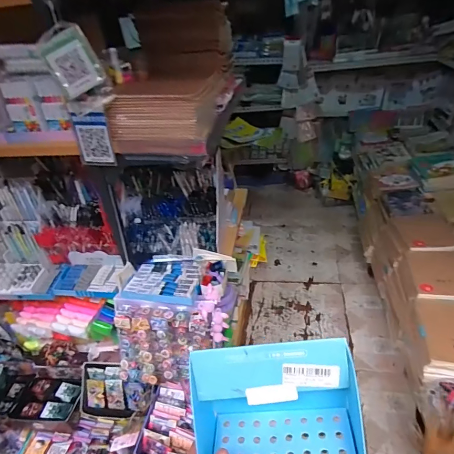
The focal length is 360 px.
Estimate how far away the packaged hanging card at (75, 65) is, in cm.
79.0
